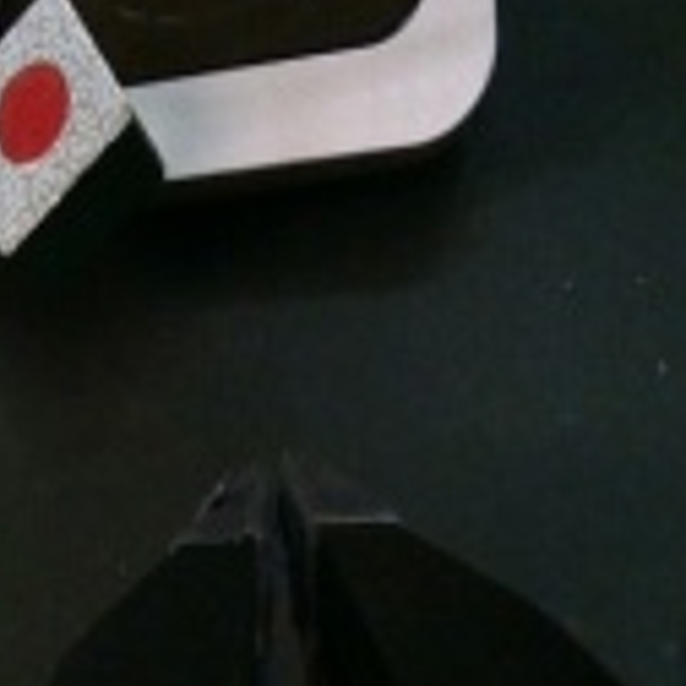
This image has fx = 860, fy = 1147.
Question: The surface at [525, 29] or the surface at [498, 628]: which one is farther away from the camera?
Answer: the surface at [525, 29]

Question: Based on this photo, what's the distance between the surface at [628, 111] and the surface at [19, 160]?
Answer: ~153 millimeters

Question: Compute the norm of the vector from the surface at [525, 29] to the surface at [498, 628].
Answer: ~177 millimeters

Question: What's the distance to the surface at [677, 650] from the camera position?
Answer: ~195 millimeters

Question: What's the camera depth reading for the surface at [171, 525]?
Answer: ~219 millimeters

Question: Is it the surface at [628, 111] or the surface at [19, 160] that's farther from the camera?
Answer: the surface at [628, 111]

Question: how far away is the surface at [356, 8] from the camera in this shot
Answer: ~218 millimeters

